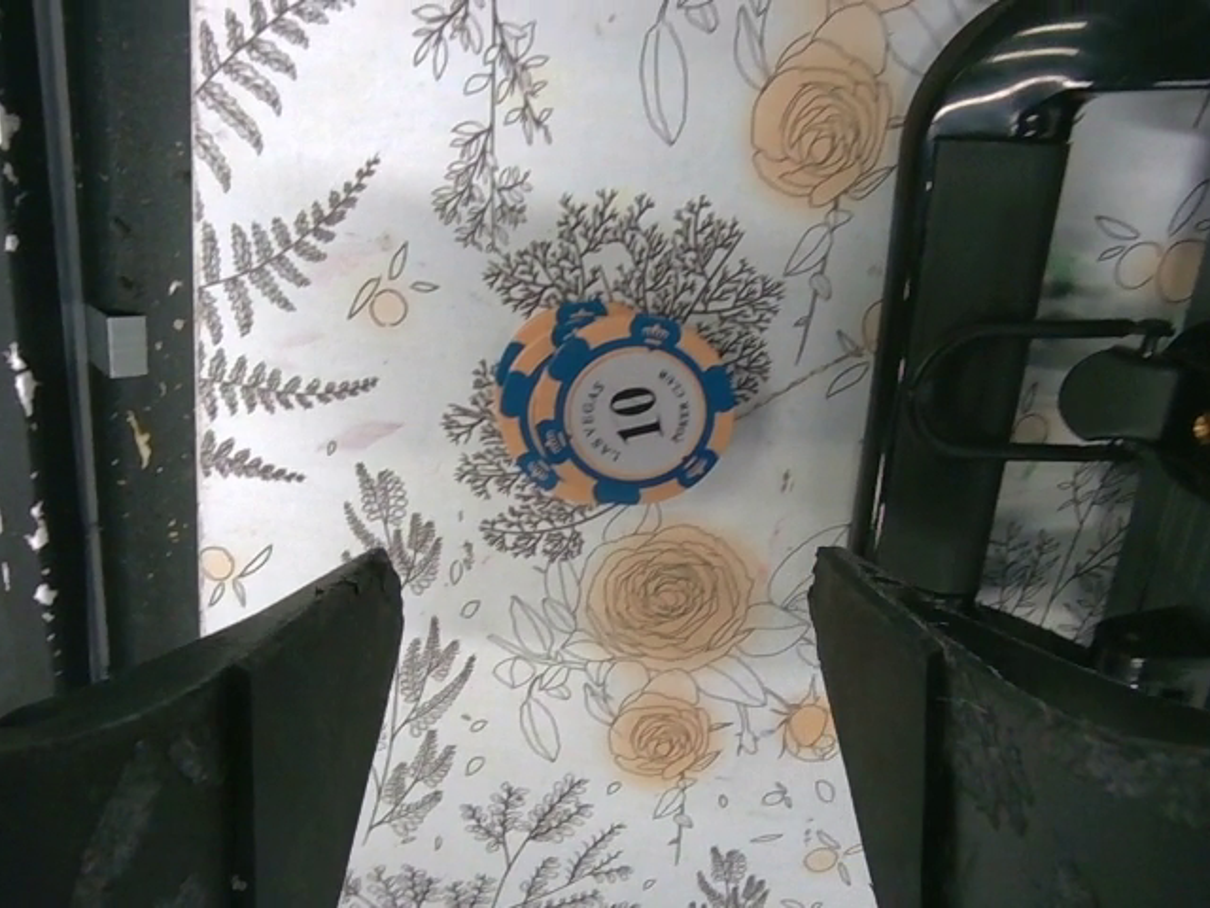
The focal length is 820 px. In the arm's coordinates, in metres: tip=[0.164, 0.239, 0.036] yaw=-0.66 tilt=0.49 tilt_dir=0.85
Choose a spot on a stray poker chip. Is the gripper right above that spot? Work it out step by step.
Stray poker chip: pixel (626, 407)
Going straight down, the gripper lands at: (601, 508)
Gap right in the picture ≈ 0.005 m
Gap up in the picture ≈ 0.021 m
Picture right, in the arm's axes = (cos(yaw), sin(yaw)) = (cos(-0.66), sin(-0.66)) = (0.790, -0.613)
Picture up, in the arm's axes = (-sin(yaw), cos(yaw)) = (0.613, 0.790)
Move = gap right × picture right + gap up × picture up = 0.005 × (0.790, -0.613) + 0.021 × (0.613, 0.790) = (0.017, 0.014) m
New position = tip + move = (0.164, 0.239) + (0.017, 0.014) = (0.181, 0.253) m
Distance to move = √(0.017² + 0.014²) = 0.022 m
Lined up (within 0.02 m)? 0.022 ≥ 0.02, so no
